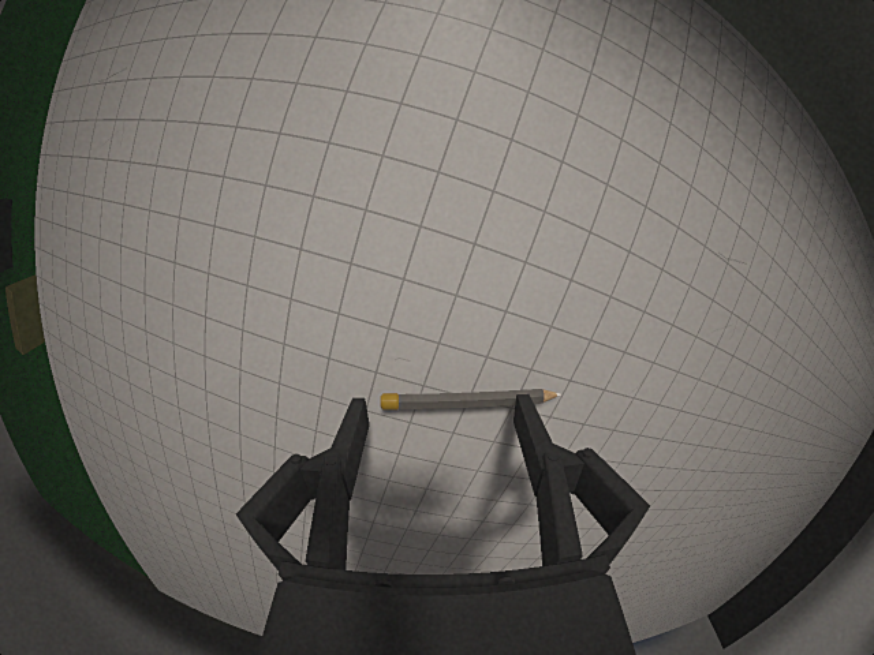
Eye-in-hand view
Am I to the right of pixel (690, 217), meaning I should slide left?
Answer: No.
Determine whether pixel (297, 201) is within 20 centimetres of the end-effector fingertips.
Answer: Yes.
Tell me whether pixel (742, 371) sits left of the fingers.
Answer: No.
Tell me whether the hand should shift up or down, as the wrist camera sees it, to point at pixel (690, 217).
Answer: Up.
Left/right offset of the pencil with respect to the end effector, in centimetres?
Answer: 1 centimetre right.
